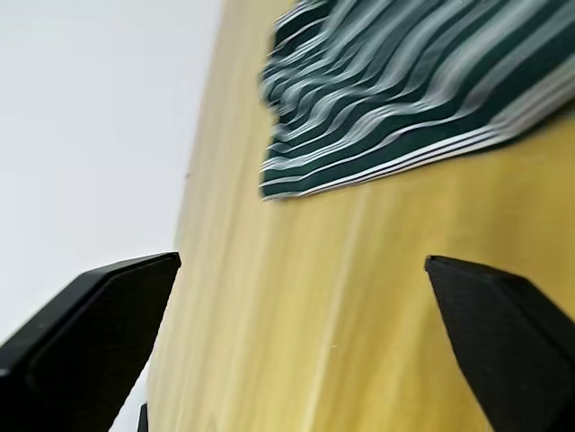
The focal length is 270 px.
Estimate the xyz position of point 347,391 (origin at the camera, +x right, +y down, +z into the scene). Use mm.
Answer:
(36, 103, 178)

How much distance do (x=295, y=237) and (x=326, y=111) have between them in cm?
11.4

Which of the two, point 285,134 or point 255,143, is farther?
point 255,143

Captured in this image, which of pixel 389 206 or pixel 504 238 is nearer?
pixel 504 238

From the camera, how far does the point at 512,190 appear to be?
0.121 metres

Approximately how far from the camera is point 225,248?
16.50 inches

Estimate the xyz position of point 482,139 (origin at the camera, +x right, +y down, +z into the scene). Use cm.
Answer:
(9.4, -4.6, 13.4)

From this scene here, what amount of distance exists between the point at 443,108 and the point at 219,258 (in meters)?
0.361

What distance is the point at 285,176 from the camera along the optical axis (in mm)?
280

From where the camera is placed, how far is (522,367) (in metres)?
0.052

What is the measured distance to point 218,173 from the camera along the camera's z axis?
0.506m

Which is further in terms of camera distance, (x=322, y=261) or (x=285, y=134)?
(x=285, y=134)

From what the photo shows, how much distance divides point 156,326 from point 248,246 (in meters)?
0.266

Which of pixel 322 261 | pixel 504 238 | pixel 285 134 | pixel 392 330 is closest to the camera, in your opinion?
pixel 504 238

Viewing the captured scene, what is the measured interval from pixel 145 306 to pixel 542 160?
159 millimetres

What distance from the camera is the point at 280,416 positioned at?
0.769 feet

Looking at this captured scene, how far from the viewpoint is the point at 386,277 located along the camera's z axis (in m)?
0.167

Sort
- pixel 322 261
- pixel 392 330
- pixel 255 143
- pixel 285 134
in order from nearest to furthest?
pixel 392 330, pixel 322 261, pixel 285 134, pixel 255 143

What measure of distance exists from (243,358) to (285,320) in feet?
0.309

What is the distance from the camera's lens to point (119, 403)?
6.4 cm

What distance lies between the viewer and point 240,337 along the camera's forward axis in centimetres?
32.2

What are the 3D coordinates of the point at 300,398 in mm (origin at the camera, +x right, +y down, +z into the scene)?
(7, 130, 217)

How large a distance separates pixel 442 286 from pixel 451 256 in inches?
2.57
